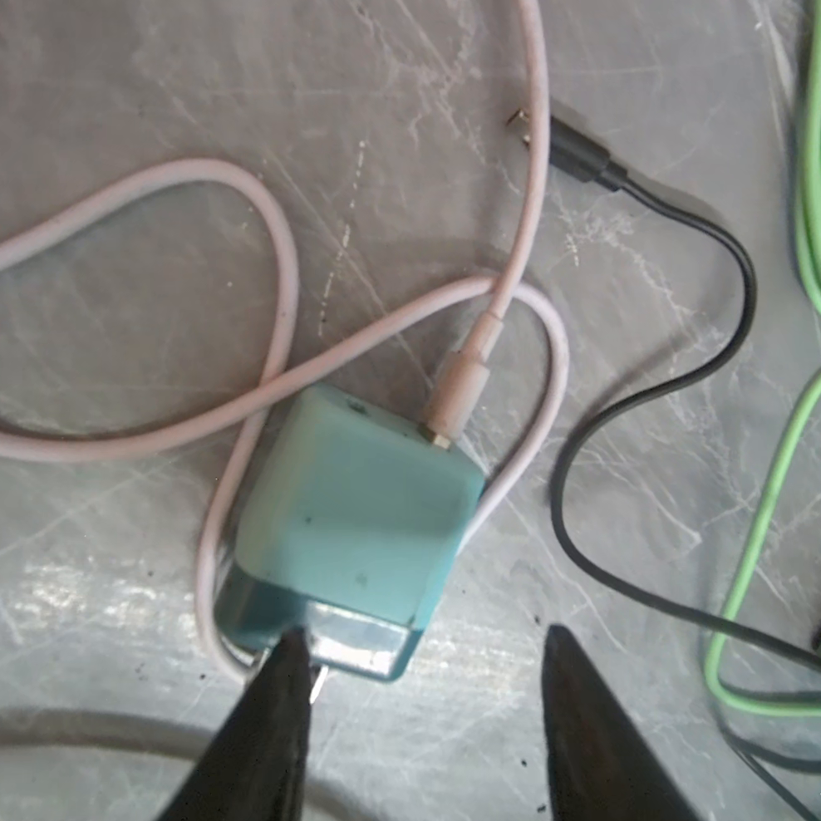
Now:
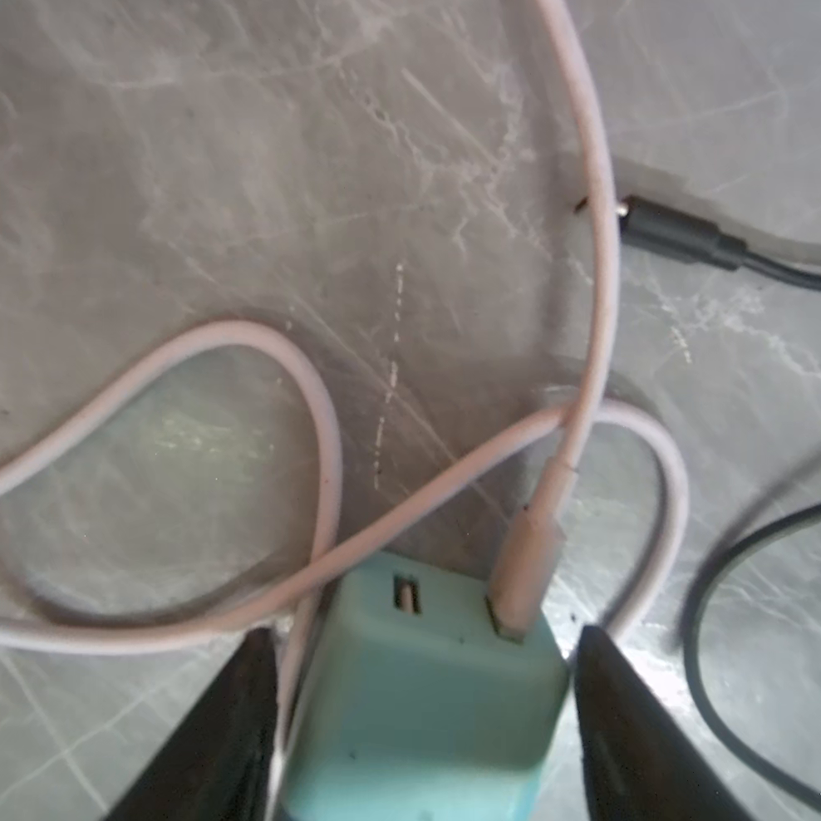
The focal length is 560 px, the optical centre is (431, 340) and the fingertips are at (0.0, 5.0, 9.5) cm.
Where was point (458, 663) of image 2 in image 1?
[403, 452]
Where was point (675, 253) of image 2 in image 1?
[577, 171]
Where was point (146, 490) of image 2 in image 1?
[102, 310]
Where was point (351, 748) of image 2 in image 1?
[308, 514]
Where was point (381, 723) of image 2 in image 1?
[334, 496]
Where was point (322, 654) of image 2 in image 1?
[281, 445]
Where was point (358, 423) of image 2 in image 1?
[310, 274]
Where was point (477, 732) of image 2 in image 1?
[411, 510]
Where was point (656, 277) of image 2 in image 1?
[559, 192]
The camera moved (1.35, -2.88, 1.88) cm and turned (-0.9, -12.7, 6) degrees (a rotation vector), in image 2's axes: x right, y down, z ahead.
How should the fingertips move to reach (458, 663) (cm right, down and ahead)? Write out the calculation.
Match in image 1: (403, 452)
Lens distortion: small
Without the rotation = (403, 452) rotated by (0.9, 12.7, -6) degrees = (539, 440)
Shift in y = 440 - 663 = -223 px
Pixels from centre = 440 - 340 = 100 px
Depth = (focal length * move down - pixels from centre * move ahead) / shift = (560 * (-2.88) - 100 * 1.88) / (-223) = (-1612.8 - 188) / (-223) = -1800.8 / (-223) = 8.1 cm
Right of the camera: about 0.4 cm
Down from the camera: about 4.4 cm
Offset = (right, down, depth) - fingertips = (0.4, 4.4, 8.1) - (0.0, 5.0, 9.5) = (0.4, -0.6, -1.4) cm
Would the fingertips close on that exact spot? maybe
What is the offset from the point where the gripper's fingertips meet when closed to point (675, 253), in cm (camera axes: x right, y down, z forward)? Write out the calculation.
Match in image 1: (577, 171)
Lens distortion: small
Without the rotation = (577, 171) rotated by (0.9, 12.7, -6) degrees = (700, 124)
Shift in y = 124 - 253 = -129 px
Pixels from centre = 124 - 340 = -216 px
Depth = (focal length * move down - pixels from centre * move ahead) / shift = (560 * (-2.88) - (-216) * 1.88) / (-129) = (-1612.8 - (-406.08)) / (-129) = -1206.72 / (-129) = 9.4 cm
Right of the camera: about 4.1 cm
Down from the camera: about -1.3 cm
Offset = (right, down, depth) - fingertips = (4.1, -1.3, 9.4) - (0.0, 5.0, 9.5) = (4.1, -6.3, -0.1) cm
Would the fingertips close on that exact spot? no
